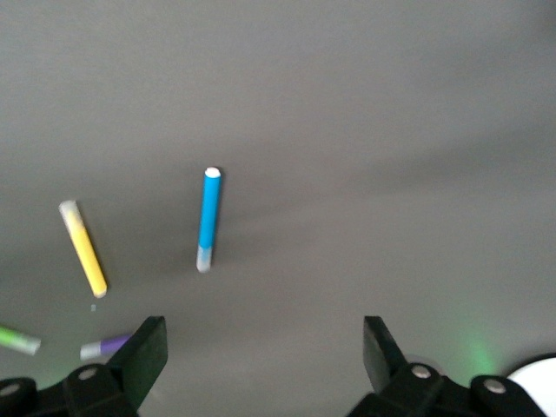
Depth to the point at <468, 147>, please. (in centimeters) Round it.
33 centimeters.
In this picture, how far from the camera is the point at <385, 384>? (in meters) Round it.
0.12 meters.
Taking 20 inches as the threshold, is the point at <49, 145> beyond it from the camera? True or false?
False.
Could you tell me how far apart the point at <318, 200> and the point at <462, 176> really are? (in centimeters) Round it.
15 centimeters.
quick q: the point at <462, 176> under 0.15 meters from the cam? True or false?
False.
